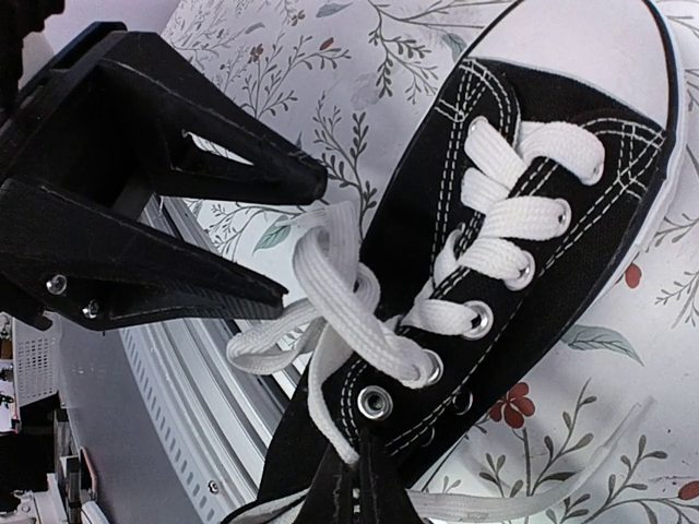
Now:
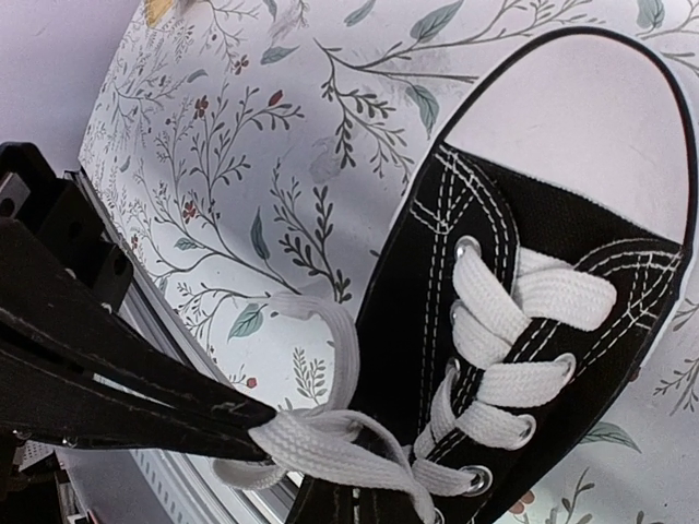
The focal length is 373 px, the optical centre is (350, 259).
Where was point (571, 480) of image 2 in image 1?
[572, 392]
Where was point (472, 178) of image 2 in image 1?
[485, 73]
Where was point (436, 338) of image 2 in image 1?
[448, 213]
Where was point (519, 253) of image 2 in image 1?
[519, 123]
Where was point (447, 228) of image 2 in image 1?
[463, 116]
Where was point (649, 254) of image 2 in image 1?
[632, 125]
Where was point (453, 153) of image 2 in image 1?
[473, 59]
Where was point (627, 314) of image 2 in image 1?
[617, 182]
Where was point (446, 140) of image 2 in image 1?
[468, 55]
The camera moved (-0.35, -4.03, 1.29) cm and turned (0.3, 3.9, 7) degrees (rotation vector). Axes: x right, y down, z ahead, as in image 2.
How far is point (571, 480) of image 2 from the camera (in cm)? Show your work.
Same point in image 1: (572, 392)
Lens distortion: too large to triangulate
Depth by eye ≈ 9.8 cm
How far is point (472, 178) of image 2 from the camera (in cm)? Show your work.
Same point in image 1: (485, 73)
Lens distortion: too large to triangulate
Depth by eye ≈ 9.0 cm
